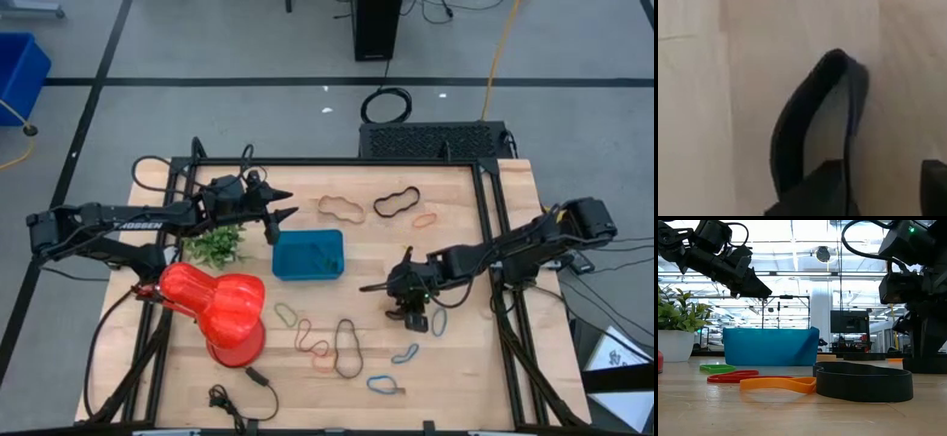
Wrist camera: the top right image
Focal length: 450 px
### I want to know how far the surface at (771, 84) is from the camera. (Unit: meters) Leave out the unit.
0.136

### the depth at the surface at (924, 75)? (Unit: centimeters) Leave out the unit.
12.0

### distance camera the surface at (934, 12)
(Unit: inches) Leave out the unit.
4.7

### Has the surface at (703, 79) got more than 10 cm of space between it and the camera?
Yes

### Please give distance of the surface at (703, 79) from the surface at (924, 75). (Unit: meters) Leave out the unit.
0.068

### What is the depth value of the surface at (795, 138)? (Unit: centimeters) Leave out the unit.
12.5

